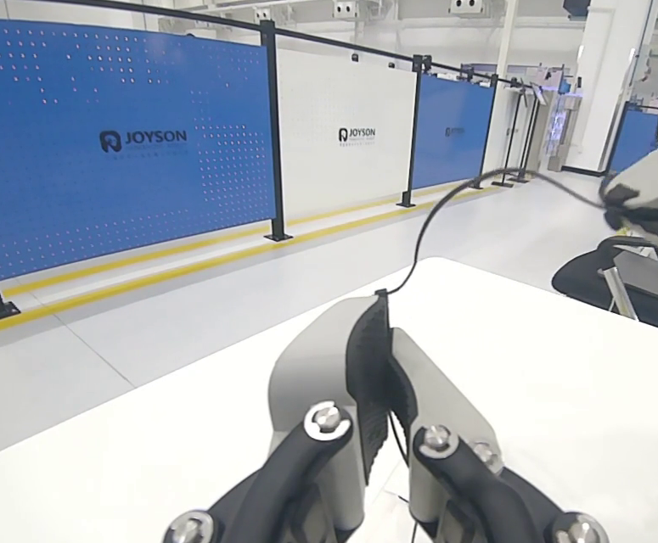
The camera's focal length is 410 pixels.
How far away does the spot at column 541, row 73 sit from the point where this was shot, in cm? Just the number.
452

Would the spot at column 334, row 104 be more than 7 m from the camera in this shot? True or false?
false

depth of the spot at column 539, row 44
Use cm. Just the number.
477

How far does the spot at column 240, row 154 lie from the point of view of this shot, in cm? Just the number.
233

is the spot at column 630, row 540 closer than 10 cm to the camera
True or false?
false

